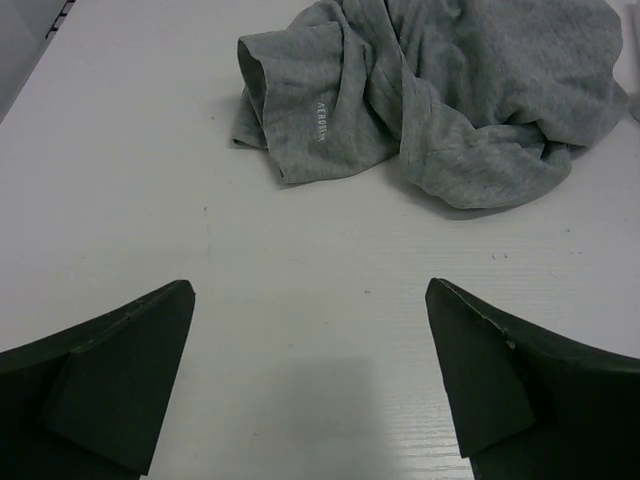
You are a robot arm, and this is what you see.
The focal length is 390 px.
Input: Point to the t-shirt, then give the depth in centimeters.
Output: (440, 95), 27.8 centimeters
